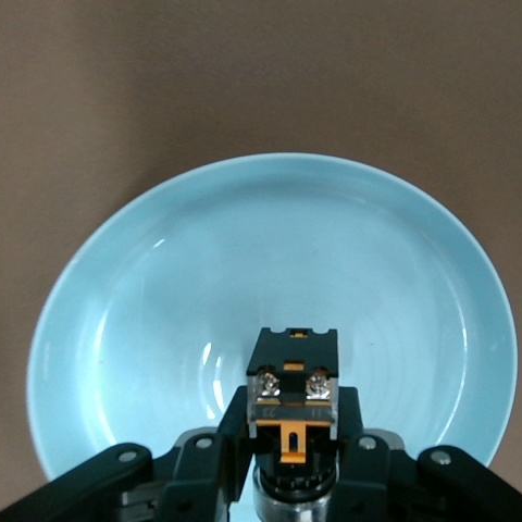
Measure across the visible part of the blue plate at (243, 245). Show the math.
Actual size ≈ 17.0 cm
Edges: (40, 319), (507, 304)
Size in pixels = √((507 − 40)² + (319 − 304)²) = 467 px
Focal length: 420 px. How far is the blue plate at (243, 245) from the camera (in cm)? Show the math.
Distance = focal length × actual size / size in pixels = 420 × 17.0 / 467 = 15.3 cm
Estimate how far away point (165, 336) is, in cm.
16.2
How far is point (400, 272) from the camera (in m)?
0.167
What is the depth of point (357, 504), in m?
0.086
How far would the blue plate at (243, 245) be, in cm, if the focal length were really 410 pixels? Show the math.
Distance = focal length × actual size / size in pixels = 410 × 17.0 / 467 = 14.9 cm
